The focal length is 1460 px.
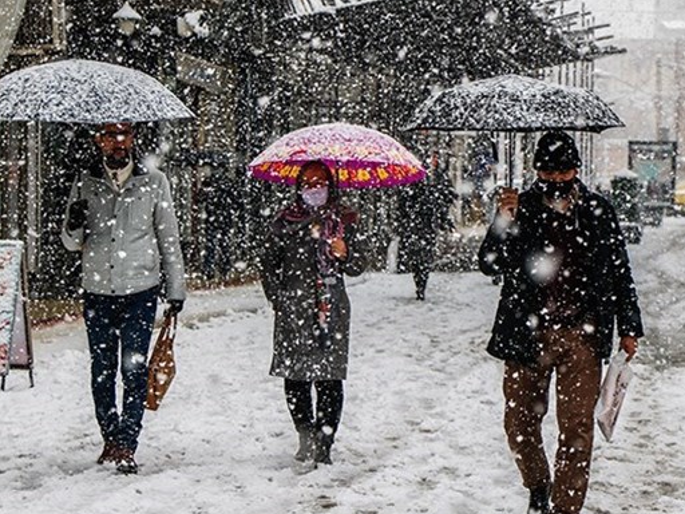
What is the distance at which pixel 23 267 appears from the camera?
1148 centimetres

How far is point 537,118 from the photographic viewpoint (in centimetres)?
915

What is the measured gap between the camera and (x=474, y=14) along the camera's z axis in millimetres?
22347

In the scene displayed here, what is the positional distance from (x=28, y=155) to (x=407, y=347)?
6.77 meters

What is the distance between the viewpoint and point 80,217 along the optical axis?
8298 mm

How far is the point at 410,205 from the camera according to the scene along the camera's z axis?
65.3ft

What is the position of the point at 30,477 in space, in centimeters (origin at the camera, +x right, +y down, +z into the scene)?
(-172, 121, 811)

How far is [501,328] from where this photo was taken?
22.0 feet

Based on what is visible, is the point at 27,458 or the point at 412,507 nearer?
the point at 412,507

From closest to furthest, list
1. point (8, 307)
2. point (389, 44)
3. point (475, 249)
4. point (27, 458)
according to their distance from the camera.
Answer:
point (27, 458) → point (8, 307) → point (389, 44) → point (475, 249)

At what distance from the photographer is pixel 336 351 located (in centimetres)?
822

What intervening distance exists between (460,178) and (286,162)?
131ft

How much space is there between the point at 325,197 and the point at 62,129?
1199cm

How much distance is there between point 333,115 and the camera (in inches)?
1141

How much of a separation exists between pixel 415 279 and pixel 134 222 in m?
11.9

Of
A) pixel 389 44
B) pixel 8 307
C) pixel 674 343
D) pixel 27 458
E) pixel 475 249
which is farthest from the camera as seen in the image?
pixel 475 249

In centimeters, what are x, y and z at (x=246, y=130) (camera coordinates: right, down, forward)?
(-169, -224, 2588)

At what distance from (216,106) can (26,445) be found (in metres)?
16.1

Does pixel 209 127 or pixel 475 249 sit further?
pixel 475 249

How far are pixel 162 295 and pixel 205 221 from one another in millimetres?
15273

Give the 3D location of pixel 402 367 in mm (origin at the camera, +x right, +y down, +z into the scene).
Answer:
(531, 984, 12996)

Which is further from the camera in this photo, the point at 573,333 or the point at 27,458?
the point at 27,458

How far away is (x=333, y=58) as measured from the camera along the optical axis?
26.7 meters
